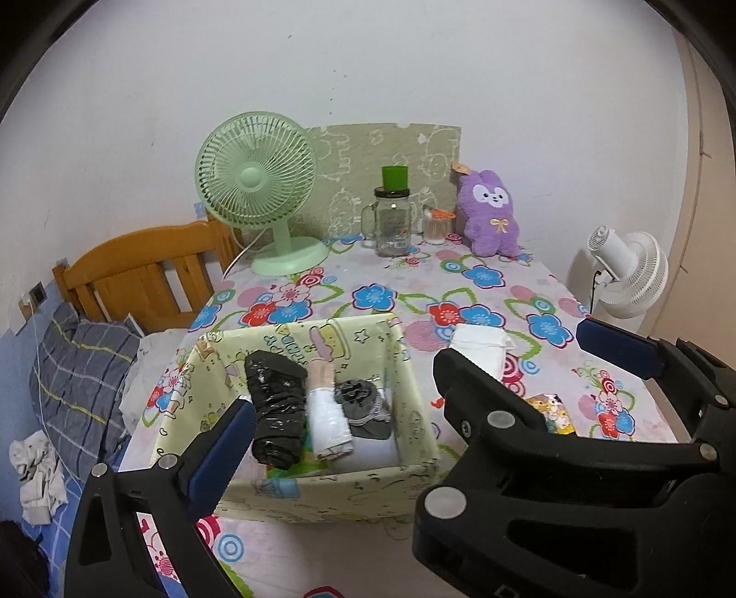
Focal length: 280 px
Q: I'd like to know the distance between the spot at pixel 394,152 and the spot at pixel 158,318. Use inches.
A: approx. 34.8 inches
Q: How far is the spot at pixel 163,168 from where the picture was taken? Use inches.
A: approx. 20.3 inches
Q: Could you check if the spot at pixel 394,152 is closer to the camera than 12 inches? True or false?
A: false
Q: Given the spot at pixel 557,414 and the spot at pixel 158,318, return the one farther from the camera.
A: the spot at pixel 158,318
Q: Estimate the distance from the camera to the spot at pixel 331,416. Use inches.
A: approx. 8.4 inches
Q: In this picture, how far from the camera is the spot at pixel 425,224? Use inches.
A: approx. 24.3 inches
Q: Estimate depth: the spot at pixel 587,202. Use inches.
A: approx. 24.6 inches
